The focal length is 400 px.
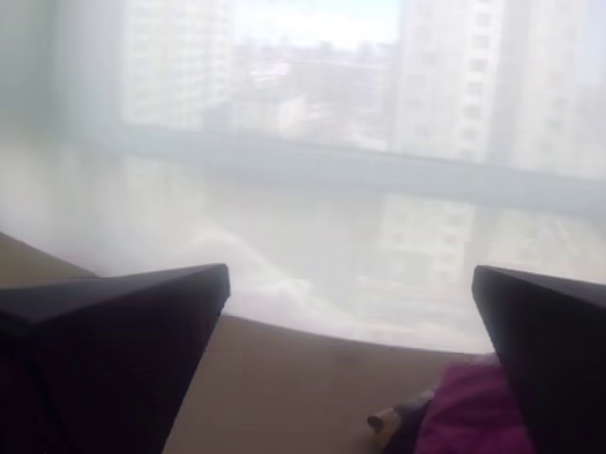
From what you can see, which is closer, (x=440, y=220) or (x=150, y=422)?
(x=150, y=422)

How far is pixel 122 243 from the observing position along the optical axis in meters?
0.884

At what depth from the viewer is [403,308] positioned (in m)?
0.734

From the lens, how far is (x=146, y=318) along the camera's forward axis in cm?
7.2

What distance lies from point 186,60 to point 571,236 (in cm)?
77.7

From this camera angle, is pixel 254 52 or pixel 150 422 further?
pixel 254 52

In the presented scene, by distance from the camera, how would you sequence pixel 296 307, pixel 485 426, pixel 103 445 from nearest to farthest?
pixel 103 445, pixel 485 426, pixel 296 307

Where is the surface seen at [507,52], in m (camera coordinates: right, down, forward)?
(0.315, -0.268, 0.513)

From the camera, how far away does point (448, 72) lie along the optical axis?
1.824 ft

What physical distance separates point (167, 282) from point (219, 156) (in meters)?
0.671

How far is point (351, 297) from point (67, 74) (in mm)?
805

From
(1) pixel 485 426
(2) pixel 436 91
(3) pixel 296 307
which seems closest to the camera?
(1) pixel 485 426

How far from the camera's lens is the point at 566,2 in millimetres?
448

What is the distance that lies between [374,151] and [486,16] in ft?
0.956

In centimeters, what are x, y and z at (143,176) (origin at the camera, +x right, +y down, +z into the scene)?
(-34.1, -9.7, 79.3)

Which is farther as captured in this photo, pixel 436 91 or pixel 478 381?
pixel 436 91

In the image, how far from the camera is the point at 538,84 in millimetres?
515

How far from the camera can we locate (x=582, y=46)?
46.6cm

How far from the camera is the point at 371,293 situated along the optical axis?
2.432 ft

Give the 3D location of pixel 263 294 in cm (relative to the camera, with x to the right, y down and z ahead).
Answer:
(-8.2, 14.0, 81.0)

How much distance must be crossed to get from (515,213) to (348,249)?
30.6cm

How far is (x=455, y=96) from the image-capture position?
0.568m

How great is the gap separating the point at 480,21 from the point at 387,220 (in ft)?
1.223
